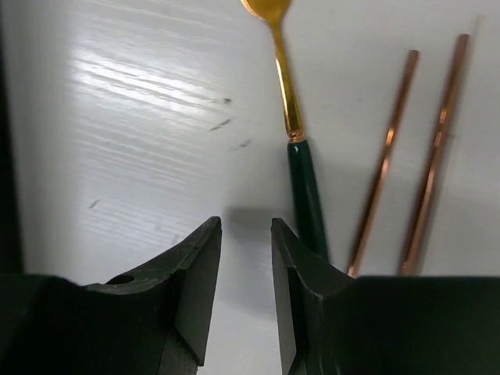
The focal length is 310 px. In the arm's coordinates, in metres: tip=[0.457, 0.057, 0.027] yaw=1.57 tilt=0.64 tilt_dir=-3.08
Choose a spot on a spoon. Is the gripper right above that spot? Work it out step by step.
Spoon: pixel (271, 11)
Where the gripper would land: (246, 217)
Error right in the image ~ 0.012 m
Error up in the image ~ 0.096 m
Image right, in the arm's axes = (cos(yaw), sin(yaw)) = (cos(1.57), sin(1.57)) = (0.001, 1.000)
Image up, in the arm's axes = (-sin(yaw), cos(yaw)) = (-1.000, 0.001)
Move = error right * image right + error up * image up = 0.012 * (0.001, 1.000) + 0.096 * (-1.000, 0.001) = (-0.096, 0.012) m
Goal = tip + move = (0.457, 0.057) + (-0.096, 0.012) = (0.361, 0.069) m
Distance to move = sqrt((-0.096)**2 + 0.012**2) = 0.097 m
Lined up (within 0.02 m)? 0.097 >= 0.02, so no
